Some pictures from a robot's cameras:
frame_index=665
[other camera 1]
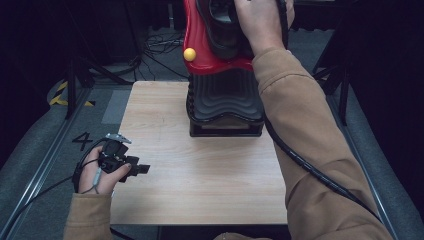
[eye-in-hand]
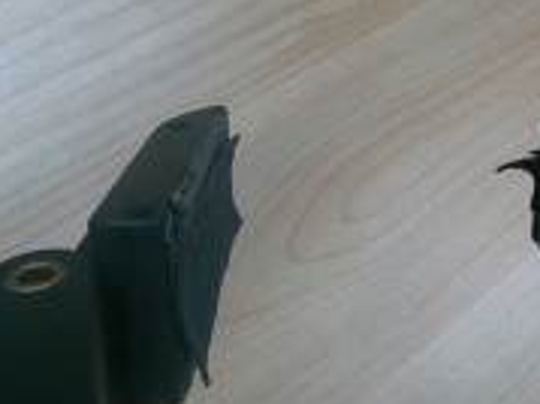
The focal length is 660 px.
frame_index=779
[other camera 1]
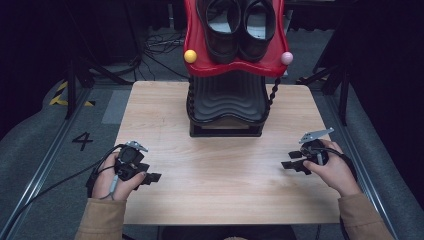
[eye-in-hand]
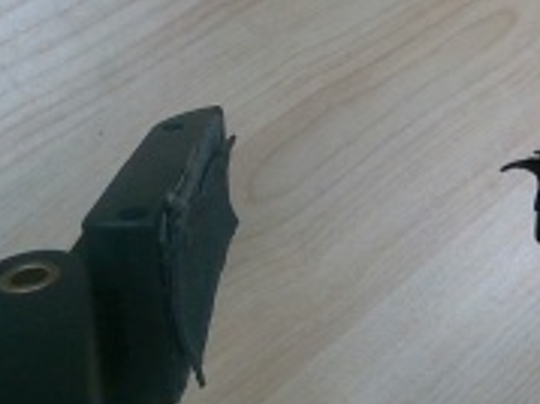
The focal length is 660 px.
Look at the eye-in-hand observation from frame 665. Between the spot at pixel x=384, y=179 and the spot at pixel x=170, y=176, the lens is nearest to the spot at pixel x=170, y=176.
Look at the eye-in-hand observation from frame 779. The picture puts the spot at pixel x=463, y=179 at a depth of 195 millimeters.
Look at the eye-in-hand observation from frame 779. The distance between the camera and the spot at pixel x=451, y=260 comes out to 192 millimeters.
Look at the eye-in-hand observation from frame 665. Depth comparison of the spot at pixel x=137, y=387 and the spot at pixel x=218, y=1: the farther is the spot at pixel x=218, y=1.
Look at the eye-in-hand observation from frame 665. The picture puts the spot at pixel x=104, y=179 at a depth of 194 millimeters.
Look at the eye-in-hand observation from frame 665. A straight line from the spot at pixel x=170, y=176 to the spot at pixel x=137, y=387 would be 27 millimeters long.
